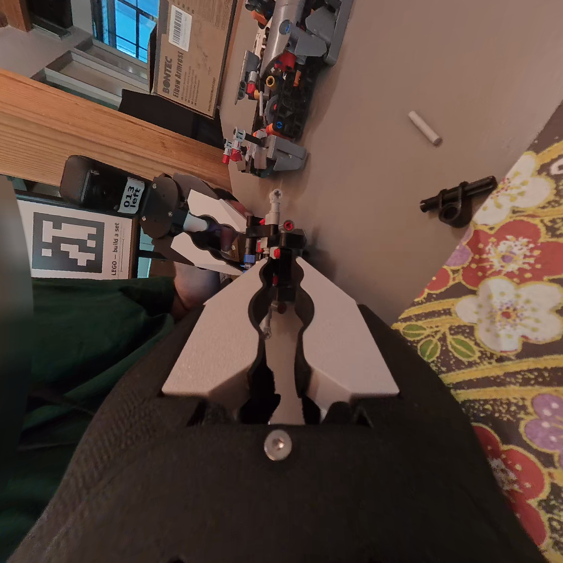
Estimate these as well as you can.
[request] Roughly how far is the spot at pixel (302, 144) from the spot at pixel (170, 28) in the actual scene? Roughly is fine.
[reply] 58 cm
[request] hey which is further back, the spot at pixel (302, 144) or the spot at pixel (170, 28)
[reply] the spot at pixel (170, 28)
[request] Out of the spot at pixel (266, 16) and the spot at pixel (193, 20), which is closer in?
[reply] the spot at pixel (266, 16)
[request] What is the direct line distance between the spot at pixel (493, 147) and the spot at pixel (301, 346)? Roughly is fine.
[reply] 10 cm
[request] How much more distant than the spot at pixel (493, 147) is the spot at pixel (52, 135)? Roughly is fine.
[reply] 45 cm
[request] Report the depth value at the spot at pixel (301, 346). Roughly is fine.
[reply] 8 cm
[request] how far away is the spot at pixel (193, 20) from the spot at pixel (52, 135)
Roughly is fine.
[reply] 40 cm
